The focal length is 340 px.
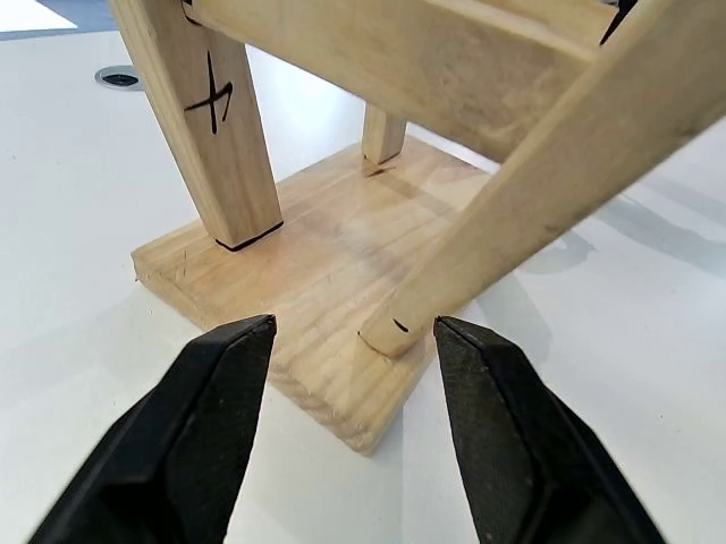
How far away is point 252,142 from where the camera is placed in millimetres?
159

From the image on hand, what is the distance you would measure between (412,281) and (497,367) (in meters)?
0.049

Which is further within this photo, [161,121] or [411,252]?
[411,252]

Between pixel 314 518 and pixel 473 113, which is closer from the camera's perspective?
pixel 473 113

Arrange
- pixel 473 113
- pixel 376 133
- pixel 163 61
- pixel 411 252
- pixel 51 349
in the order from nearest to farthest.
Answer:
pixel 473 113 → pixel 163 61 → pixel 51 349 → pixel 411 252 → pixel 376 133

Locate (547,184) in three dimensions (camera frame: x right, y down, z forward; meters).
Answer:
(0.038, -0.023, 0.071)

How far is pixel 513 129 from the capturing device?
76 millimetres

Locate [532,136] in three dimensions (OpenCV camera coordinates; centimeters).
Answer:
(3.4, -3.2, 6.9)

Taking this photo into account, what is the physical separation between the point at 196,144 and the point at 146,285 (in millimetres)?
80

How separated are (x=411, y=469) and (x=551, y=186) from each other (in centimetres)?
12.3

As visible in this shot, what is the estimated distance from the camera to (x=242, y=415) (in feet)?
0.252

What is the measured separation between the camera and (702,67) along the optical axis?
0.052 metres

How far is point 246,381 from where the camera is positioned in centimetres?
8.0

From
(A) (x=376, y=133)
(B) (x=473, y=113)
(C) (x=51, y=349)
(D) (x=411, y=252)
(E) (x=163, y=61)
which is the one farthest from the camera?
(A) (x=376, y=133)

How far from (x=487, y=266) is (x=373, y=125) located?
195mm

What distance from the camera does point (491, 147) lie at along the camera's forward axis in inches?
3.19

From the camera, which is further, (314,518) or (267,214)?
(267,214)

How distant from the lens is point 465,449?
77 millimetres

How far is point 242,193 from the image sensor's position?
0.169 meters

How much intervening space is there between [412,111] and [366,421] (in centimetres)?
10.9

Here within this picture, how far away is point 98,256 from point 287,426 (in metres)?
0.141

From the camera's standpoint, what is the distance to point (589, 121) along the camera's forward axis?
6.1cm

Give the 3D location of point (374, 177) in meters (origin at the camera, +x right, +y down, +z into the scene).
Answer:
(0.009, -0.087, 0.250)
